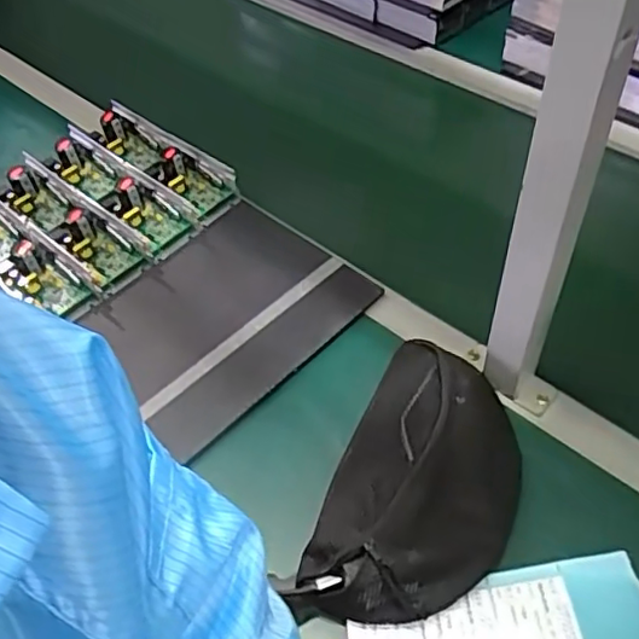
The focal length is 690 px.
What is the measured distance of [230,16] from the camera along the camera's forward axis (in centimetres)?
144.4

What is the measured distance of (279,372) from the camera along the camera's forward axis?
743 millimetres

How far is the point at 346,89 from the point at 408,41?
160 millimetres

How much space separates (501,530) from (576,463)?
12.8 centimetres

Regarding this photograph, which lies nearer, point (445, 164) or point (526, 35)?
point (526, 35)

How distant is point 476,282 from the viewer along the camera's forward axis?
41.13 inches

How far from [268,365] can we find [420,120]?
2.217ft

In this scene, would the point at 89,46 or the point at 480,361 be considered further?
the point at 89,46

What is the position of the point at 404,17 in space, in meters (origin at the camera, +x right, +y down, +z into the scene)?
(0.141, -0.504, 1.158)

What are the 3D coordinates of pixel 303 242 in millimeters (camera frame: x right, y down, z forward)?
(-20, -97, 869)

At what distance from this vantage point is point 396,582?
558mm

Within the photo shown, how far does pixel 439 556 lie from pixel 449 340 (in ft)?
0.816

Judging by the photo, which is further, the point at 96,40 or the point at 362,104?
the point at 96,40

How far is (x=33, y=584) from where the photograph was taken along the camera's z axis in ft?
0.819

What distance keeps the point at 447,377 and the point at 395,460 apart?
0.349 feet

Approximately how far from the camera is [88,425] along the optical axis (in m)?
0.251

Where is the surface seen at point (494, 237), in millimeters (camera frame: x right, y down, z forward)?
(251, -118, 995)

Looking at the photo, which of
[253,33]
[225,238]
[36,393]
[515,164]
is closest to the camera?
[36,393]

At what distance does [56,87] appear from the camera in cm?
113.9

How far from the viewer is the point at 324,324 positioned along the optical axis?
0.774 m

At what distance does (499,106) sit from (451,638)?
2.686 ft

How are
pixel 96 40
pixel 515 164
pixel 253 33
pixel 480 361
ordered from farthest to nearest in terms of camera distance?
pixel 96 40 > pixel 253 33 > pixel 515 164 > pixel 480 361

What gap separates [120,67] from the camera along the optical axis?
1.652 m
